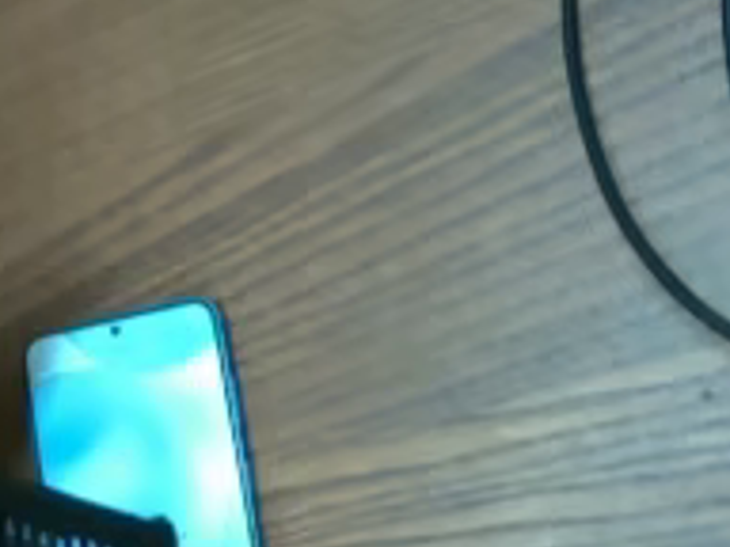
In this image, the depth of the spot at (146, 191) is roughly 17.6 in.
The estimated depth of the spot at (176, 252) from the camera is 17.3 in.
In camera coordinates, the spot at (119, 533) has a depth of 13.1 in.
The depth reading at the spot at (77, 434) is 17.0 in.
